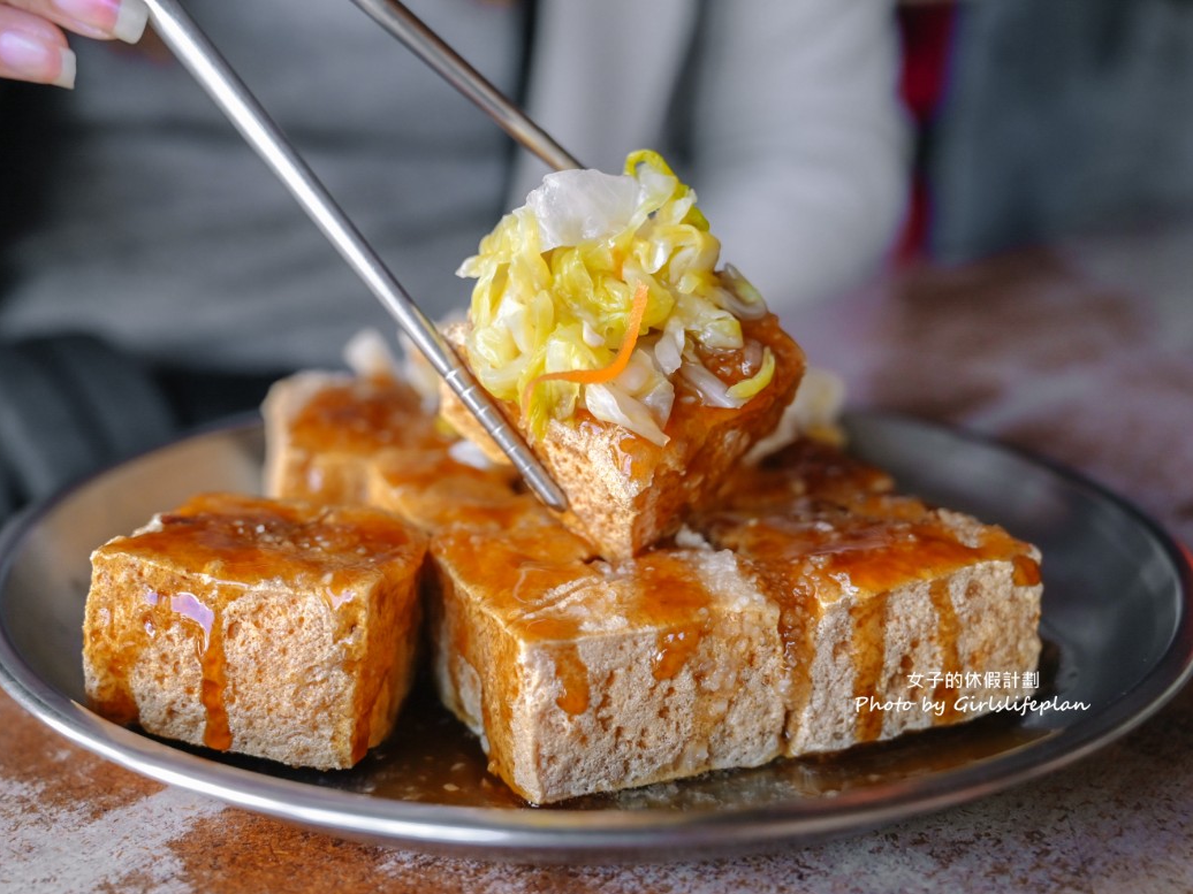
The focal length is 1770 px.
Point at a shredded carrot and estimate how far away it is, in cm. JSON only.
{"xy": [610, 366], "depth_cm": 28.4}
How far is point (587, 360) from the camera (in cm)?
28.5
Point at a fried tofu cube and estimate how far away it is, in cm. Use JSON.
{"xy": [640, 468], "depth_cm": 28.4}
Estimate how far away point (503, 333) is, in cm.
29.2
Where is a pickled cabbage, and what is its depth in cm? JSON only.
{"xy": [607, 302], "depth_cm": 29.1}
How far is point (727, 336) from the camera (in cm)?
29.6
